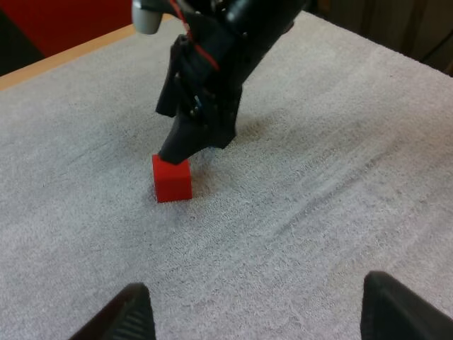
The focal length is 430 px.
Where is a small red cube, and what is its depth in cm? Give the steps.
Location: (172, 178)
Endpoints: (154, 178), (189, 175)
Span in the image = √((189 - 154)² + (178 - 175)²) = 35 px
True span ≈ 3.7 cm
Distance = focal length × true span / span in the image = 430 × 3.7 / 35 = 45.5 cm
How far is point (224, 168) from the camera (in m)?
0.522
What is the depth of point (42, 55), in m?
1.003
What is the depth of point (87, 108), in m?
0.601
